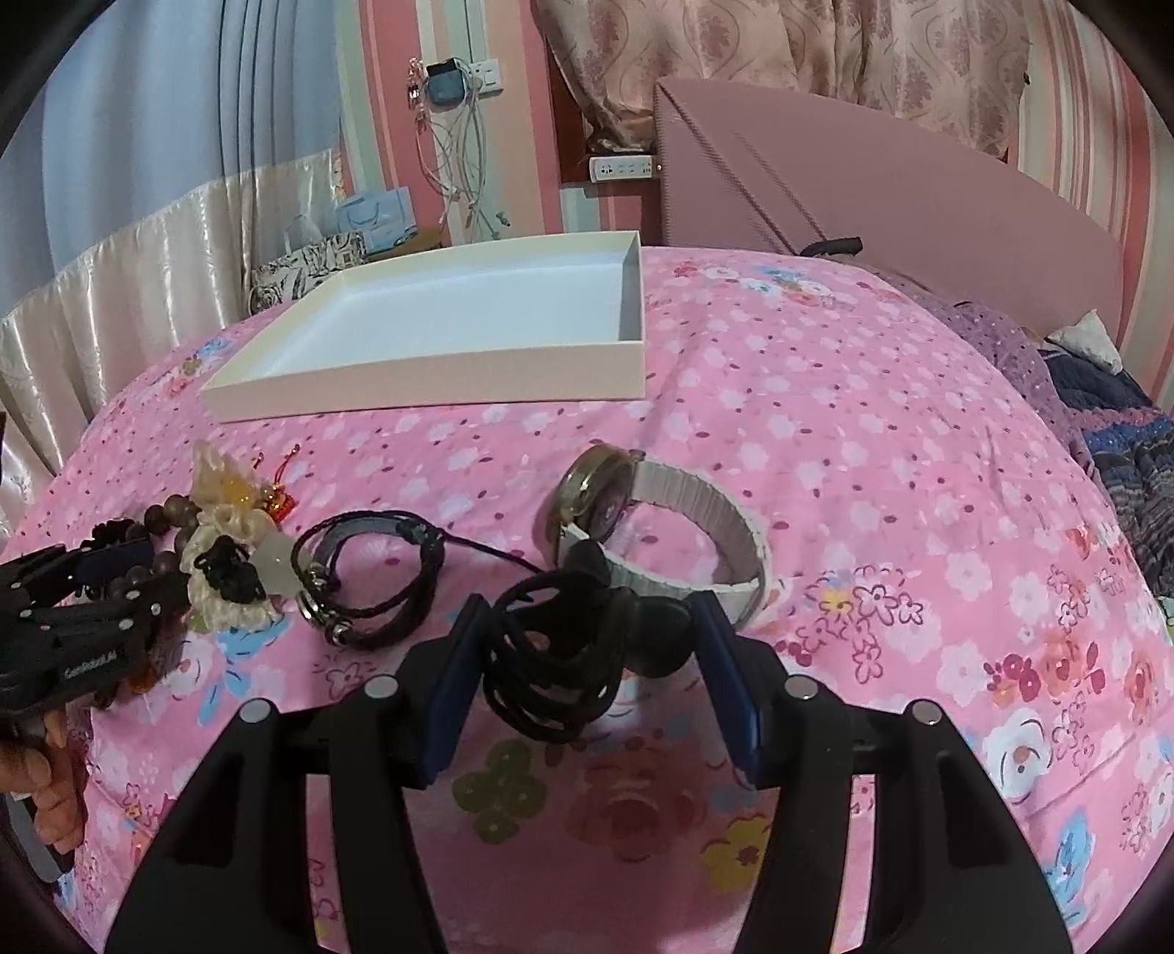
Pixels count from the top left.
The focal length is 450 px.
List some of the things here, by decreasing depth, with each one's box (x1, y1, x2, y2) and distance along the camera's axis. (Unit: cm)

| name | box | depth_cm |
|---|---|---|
| white power strip | [589, 154, 658, 183] | 83.3 |
| white rectangular box | [201, 232, 645, 423] | 31.7 |
| black cord bracelet | [291, 511, 541, 649] | 16.2 |
| cream fabric scrunchie | [180, 503, 283, 633] | 14.9 |
| white wristwatch | [546, 443, 770, 628] | 14.7 |

